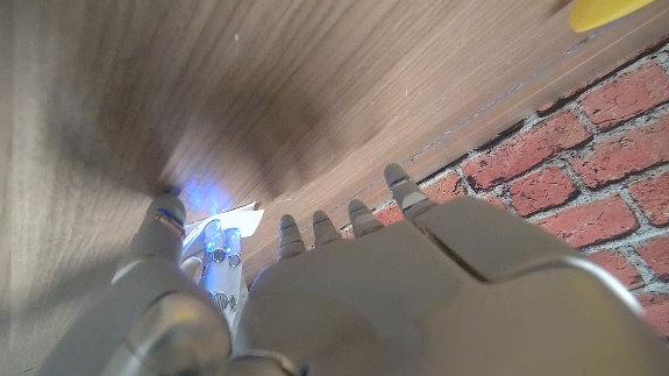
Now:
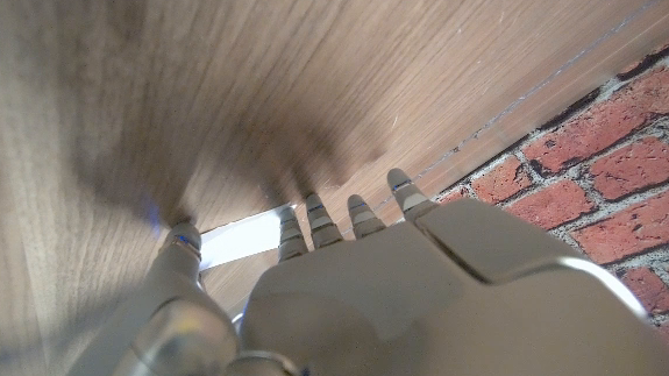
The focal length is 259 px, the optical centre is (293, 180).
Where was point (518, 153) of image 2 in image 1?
[458, 169]
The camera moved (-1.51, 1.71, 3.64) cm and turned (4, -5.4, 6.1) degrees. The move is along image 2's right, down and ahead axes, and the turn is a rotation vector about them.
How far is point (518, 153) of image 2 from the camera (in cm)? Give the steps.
Match in image 1: (458, 169)
Lens distortion: small
Without the rotation = (458, 169) rotated by (-4, 5.4, -6.1) degrees = (493, 167)
Shift in x = 493 − 518 = -25 px
Pixels from centre = 493 − 293 = 200 px
Depth = (focal length × move right − pixels from centre × move ahead) ÷ shift = (259 × (-1.51) − 200 × 3.64) ÷ (-25) = (-391.09 − 728) ÷ (-25) = -1119.09 ÷ (-25) = 44.8 cm
